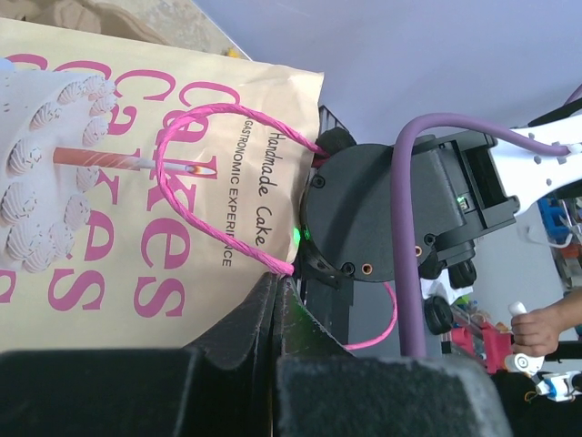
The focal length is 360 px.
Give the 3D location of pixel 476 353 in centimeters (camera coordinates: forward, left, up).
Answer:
(100.3, -51.2, -37.7)

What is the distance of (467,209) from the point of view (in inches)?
8.70

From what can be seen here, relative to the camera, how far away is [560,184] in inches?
9.51

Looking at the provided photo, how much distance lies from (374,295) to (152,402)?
0.717 metres

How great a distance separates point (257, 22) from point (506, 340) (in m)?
1.061

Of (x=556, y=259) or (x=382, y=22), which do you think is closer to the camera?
(x=382, y=22)

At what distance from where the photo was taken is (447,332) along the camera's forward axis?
0.909 metres

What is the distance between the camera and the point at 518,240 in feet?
7.265

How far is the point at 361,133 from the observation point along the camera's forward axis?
82.9 cm

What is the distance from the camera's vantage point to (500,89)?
0.685 meters

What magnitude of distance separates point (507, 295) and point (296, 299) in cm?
237.1

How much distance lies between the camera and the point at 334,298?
1.995ft

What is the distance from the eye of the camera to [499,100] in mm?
708

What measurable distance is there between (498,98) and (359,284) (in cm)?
46.5

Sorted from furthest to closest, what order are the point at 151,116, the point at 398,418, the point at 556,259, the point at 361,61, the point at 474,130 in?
1. the point at 556,259
2. the point at 361,61
3. the point at 474,130
4. the point at 151,116
5. the point at 398,418

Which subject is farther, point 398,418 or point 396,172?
point 396,172

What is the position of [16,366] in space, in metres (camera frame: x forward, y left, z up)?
(0.032, 0.026, -0.013)
